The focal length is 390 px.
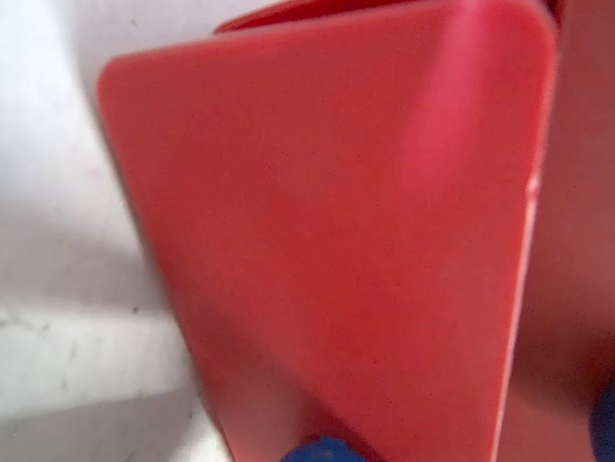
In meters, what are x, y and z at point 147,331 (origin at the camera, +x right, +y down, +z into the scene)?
(-0.035, 0.021, 0.084)

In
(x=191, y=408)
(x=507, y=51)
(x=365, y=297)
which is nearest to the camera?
(x=507, y=51)

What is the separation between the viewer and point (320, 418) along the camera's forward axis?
92 millimetres

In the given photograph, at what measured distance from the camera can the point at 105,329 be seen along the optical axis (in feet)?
0.242

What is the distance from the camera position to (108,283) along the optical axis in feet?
0.244

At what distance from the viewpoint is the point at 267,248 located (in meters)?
0.075

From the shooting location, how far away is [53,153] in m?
0.064

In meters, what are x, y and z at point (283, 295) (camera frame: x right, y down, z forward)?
(-0.005, 0.012, 0.079)

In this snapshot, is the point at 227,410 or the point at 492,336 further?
the point at 227,410

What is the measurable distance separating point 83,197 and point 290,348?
1.90 inches

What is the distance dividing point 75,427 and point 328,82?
0.226ft

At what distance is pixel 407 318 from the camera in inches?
2.87

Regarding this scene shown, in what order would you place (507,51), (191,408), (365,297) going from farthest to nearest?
1. (191,408)
2. (365,297)
3. (507,51)

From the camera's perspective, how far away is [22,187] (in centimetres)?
5.9

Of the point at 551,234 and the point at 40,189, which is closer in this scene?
the point at 40,189

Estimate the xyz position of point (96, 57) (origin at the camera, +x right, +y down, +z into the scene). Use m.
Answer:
(-0.037, -0.028, 0.072)

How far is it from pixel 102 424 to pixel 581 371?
0.113m

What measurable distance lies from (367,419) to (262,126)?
0.210 feet

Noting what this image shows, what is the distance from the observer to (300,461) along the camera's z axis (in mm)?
85

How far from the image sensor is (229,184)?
0.233ft

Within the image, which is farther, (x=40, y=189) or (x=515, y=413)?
(x=515, y=413)

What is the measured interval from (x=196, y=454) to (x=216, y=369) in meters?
0.026
